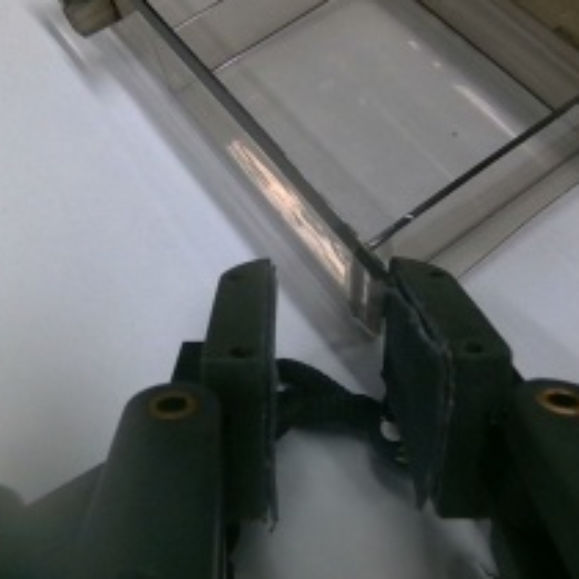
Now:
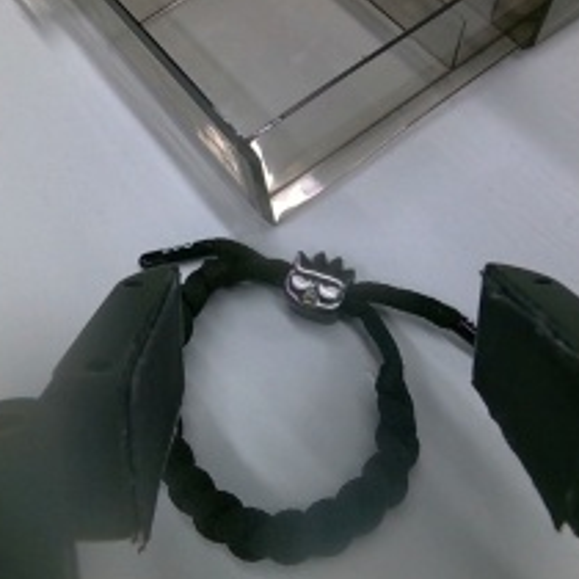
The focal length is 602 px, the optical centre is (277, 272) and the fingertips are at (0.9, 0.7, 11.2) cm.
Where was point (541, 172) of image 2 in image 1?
out of view
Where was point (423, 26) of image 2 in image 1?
[574, 106]
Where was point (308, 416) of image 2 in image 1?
out of view
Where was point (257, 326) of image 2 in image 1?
[341, 484]
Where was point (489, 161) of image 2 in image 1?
out of view
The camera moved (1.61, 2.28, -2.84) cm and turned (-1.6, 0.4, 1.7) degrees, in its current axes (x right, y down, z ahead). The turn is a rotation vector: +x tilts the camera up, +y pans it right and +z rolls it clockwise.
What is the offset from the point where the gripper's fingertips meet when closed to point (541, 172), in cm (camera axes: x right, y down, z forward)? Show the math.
Match in image 1: out of view, so can't triangulate
Depth ≈ 14.9 cm
Right of the camera = (x − centre x) × depth ÷ focal length = (541 − 277) × 14.9 ÷ 602 = 6.5 cm
Down from the camera = (y − centre y) × depth ÷ focal length = (172 − 272) × 14.9 ÷ 602 = -2.5 cm
From the fingertips = (right, down, depth) − fingertips = (6.5, -2.5, 14.9) − (0.9, 0.7, 11.2) = (5.6, -3.2, 3.7) cm
Between the fingers? no
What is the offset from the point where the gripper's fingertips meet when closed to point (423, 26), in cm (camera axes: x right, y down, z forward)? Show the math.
Match in image 1: (574, 106)
Lens distortion: small
With the camera's turn undone = (574, 106) rotated by (1.6, -0.4, -1.7) degrees = (566, 80)
Parallax in x = 566 − 423 = 143 px
Pixels from centre = 566 − 277 = 289 px
Depth = (focal length × move right − pixels from centre × move ahead) ÷ parallax = (602 × 1.61 − 289 × (-2.84)) ÷ 143 = (969.22 − (-820.76)) ÷ 143 = 1789.98 ÷ 143 = 12.5 cm
Right of the camera = (x − centre x) × depth ÷ focal length = (423 − 277) × 12.5 ÷ 602 = 3.0 cm
Down from the camera = (y − centre y) × depth ÷ focal length = (26 − 272) × 12.5 ÷ 602 = -5.1 cm
From the fingertips = (right, down, depth) − fingertips = (3.0, -5.1, 12.5) − (0.9, 0.7, 11.2) = (2.1, -5.8, 1.3) cm
Between the fingers? no
